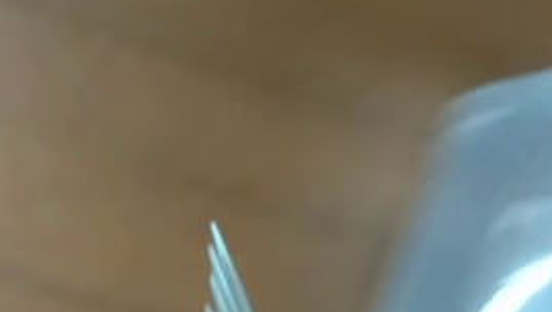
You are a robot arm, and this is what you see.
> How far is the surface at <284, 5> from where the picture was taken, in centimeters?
Somewhere near 25.5 cm.
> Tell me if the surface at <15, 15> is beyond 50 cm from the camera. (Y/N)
N
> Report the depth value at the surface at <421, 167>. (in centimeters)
Roughly 27.5 cm.
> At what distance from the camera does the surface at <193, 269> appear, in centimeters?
That's 24.4 cm.
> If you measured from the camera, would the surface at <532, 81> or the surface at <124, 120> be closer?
The surface at <124, 120> is closer to the camera.
